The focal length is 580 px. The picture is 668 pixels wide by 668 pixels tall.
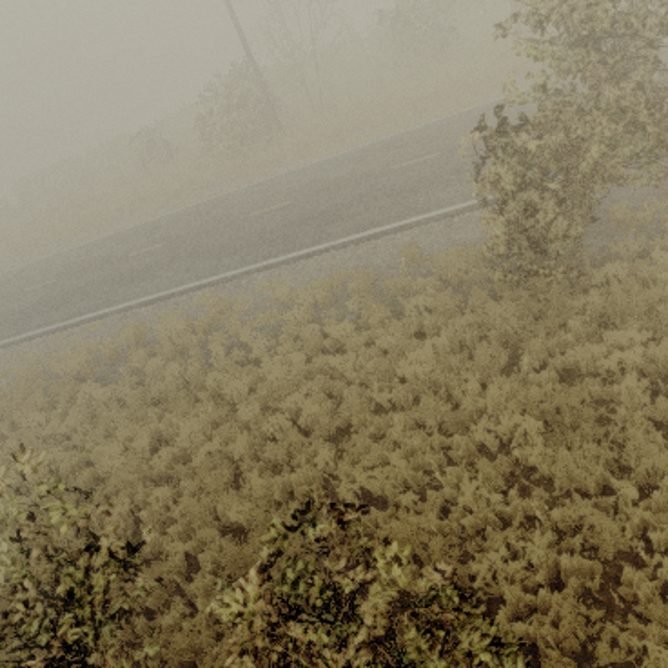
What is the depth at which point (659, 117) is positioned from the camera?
9.02 meters

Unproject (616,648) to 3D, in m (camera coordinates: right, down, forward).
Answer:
(2.77, 3.08, 6.13)

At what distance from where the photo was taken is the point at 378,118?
23.3 meters

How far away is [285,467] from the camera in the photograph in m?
9.68

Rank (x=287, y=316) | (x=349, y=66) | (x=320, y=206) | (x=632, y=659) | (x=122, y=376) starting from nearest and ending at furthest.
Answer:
(x=632, y=659)
(x=287, y=316)
(x=122, y=376)
(x=320, y=206)
(x=349, y=66)

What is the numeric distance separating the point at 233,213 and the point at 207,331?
6.97 m

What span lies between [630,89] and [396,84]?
17928 millimetres

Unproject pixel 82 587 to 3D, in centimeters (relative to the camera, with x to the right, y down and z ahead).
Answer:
(-197, 195, 459)

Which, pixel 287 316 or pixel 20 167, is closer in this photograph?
pixel 287 316

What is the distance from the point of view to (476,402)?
9.44 meters

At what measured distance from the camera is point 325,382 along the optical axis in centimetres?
1097

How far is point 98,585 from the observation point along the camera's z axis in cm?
486

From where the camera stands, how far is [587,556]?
6.59 meters

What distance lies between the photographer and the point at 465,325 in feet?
36.5

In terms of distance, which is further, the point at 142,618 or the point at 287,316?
the point at 287,316

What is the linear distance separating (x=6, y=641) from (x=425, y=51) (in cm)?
2883

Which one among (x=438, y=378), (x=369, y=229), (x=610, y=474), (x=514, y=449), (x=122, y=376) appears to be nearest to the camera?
(x=610, y=474)

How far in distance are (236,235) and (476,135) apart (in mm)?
10632

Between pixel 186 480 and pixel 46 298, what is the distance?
13202 mm

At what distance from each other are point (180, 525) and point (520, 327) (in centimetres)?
667

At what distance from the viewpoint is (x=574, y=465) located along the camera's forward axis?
25.0ft

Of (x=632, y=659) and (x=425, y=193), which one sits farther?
(x=425, y=193)

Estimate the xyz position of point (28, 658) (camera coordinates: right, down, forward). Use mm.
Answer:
(-2929, 3061, 5630)
